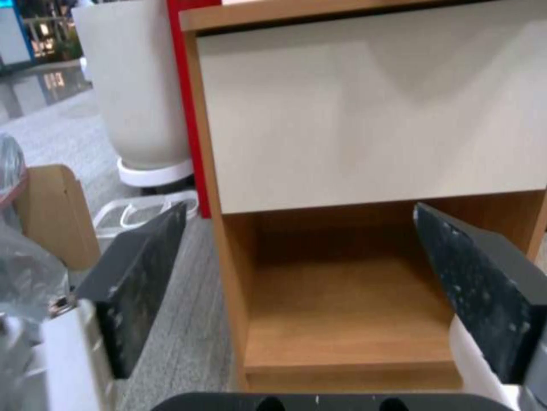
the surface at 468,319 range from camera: 9 centimeters
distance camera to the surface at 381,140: 29 centimeters
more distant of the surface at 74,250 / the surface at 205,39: The surface at 74,250
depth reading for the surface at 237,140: 29 centimeters
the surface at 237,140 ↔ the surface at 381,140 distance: 15 centimeters
